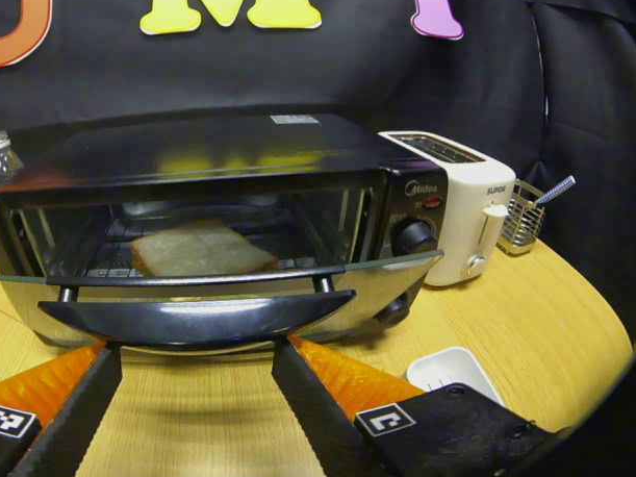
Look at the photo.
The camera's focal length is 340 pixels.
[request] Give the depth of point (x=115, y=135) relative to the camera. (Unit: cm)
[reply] 25.9
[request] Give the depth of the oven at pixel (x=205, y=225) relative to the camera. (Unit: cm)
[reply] 31.2
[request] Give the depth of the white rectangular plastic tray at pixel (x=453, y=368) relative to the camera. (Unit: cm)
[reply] 26.2
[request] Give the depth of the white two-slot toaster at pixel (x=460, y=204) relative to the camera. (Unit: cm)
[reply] 32.8
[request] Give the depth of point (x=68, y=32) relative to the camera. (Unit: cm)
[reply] 33.6
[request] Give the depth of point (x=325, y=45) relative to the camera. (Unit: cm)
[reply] 52.5
